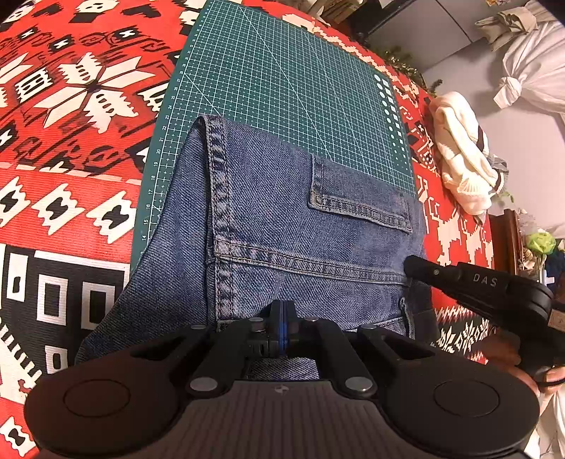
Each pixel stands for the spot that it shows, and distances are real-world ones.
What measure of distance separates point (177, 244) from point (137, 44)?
0.192m

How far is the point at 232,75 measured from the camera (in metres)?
0.197

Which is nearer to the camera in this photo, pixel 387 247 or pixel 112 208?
pixel 112 208

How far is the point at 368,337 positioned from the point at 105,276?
14.7 centimetres

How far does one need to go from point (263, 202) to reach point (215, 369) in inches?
4.41

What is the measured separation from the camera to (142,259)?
5.25 inches

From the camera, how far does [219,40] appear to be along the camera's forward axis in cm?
19.6

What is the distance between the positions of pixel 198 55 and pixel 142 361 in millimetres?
241

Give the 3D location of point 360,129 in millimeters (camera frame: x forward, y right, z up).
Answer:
(267, 89, 133)

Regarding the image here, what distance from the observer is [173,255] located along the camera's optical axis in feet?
0.472

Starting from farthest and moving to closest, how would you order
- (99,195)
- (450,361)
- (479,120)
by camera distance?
1. (479,120)
2. (99,195)
3. (450,361)

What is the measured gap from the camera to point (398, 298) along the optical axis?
0.691 feet

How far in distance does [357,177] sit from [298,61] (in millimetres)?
160

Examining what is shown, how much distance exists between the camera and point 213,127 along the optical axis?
146 millimetres

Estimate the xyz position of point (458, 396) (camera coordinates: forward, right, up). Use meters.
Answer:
(0.048, 0.045, -0.039)

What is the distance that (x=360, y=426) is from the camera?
46 mm

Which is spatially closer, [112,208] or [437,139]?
[112,208]

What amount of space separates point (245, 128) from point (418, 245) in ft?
0.634

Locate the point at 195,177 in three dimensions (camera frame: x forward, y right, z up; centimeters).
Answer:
(15.6, -5.4, 4.4)

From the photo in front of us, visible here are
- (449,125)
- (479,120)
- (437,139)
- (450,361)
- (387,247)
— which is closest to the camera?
(450,361)

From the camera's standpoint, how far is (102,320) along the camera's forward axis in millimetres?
116

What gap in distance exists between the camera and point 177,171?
0.152 meters

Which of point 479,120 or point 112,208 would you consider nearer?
point 112,208
